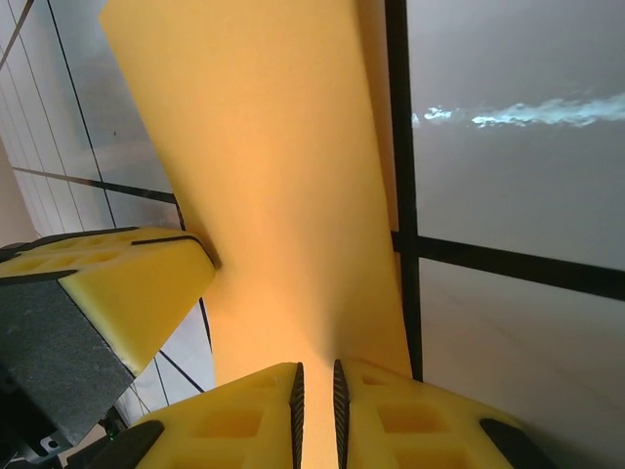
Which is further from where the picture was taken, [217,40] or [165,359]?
[165,359]

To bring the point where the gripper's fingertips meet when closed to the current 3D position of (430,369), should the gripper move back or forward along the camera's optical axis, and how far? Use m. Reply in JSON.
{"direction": "back", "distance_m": 0.019}

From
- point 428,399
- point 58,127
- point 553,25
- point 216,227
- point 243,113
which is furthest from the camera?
point 58,127

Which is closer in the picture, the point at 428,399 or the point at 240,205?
the point at 428,399

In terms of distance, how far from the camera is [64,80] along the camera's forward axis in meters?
0.21

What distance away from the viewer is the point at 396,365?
8.0 cm

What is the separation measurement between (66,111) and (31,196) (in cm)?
36.0

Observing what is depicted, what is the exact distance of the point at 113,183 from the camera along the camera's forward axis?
0.20 meters

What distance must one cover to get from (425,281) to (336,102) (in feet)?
0.12

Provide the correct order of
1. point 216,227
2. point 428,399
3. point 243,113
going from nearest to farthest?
point 428,399 < point 243,113 < point 216,227

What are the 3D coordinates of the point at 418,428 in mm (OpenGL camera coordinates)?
(19, -35, -70)

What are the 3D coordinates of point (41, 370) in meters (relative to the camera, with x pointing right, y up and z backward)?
(-0.077, -0.038, -0.109)

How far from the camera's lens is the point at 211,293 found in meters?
0.14

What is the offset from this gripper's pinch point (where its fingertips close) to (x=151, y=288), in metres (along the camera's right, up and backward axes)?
(-0.050, 0.020, -0.021)

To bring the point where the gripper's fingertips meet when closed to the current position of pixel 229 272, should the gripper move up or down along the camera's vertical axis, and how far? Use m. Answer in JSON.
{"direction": "up", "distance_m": 0.024}

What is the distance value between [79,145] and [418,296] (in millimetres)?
231

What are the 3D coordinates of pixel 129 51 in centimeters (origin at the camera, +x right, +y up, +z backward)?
(-6.2, 6.3, -12.9)

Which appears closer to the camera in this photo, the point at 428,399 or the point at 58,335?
the point at 428,399

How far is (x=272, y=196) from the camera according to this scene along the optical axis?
0.09 m

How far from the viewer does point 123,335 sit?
0.353 ft

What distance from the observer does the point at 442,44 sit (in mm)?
54

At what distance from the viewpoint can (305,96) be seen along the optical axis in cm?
7.4

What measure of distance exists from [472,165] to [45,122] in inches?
12.89

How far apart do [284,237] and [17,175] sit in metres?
0.64

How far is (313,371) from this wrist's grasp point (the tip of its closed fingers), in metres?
0.01

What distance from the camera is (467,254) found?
6.1 centimetres

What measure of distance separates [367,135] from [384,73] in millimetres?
10
